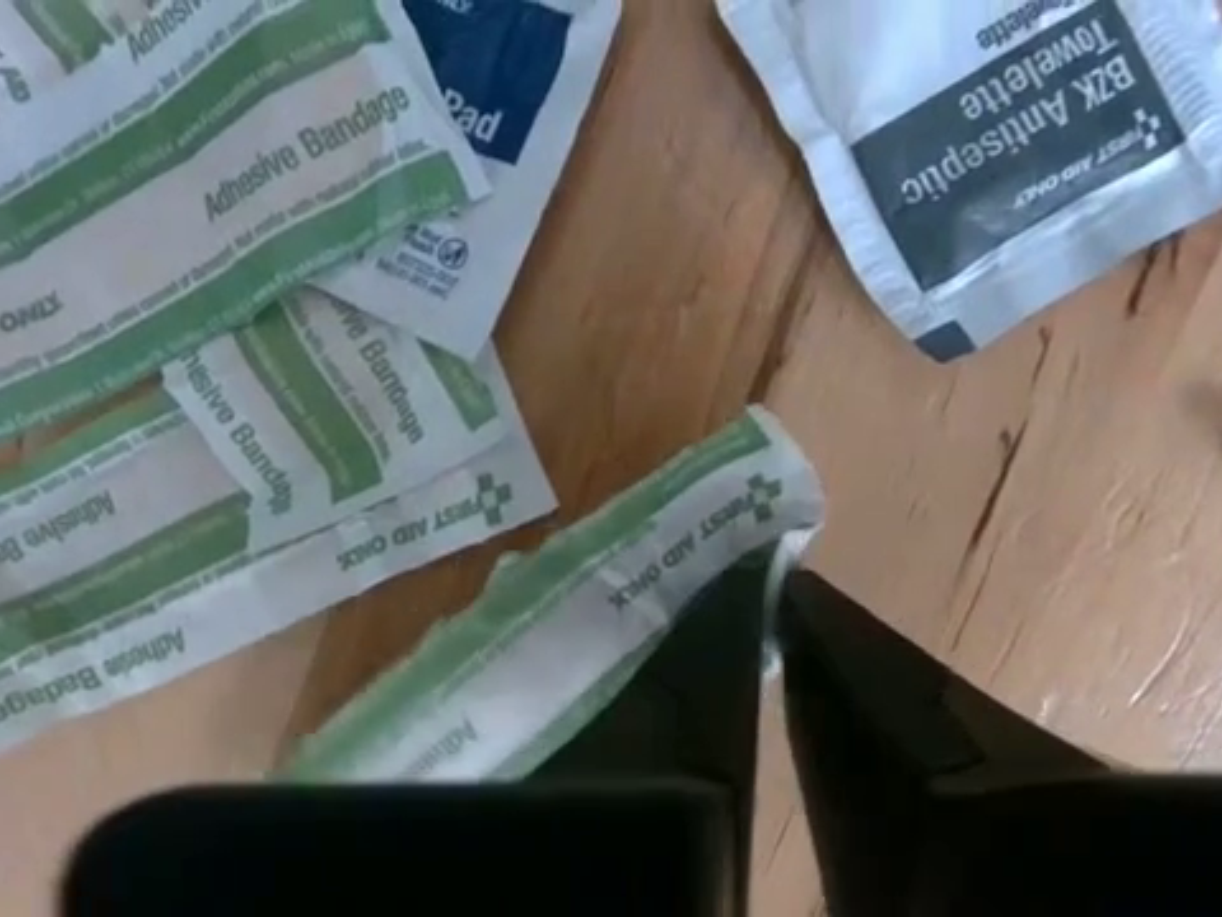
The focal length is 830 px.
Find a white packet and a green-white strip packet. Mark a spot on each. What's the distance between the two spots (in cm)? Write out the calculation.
White packet: pixel (1024, 131), depth ≈ 8.1 cm
Green-white strip packet: pixel (90, 238), depth ≈ 8.3 cm
Gap in the image plane ≈ 9.5 cm
Depth gap = 8.3 - 8.1 = 0.2 cm
Total distance = √(gap in the image plane² + depth gap²) = √(9.5² + 0.2²) = 9.5 cm
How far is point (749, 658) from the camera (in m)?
0.081
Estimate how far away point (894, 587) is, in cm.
9.4
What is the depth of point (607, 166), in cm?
8.4
